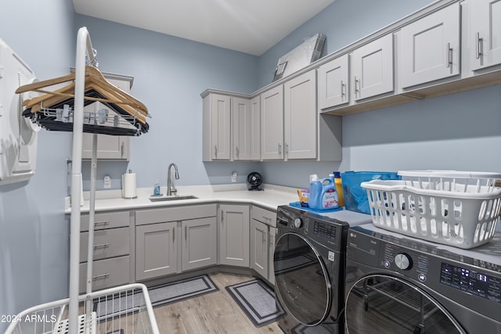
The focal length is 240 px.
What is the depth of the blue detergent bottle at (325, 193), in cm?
179.0
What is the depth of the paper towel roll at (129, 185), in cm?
270.1
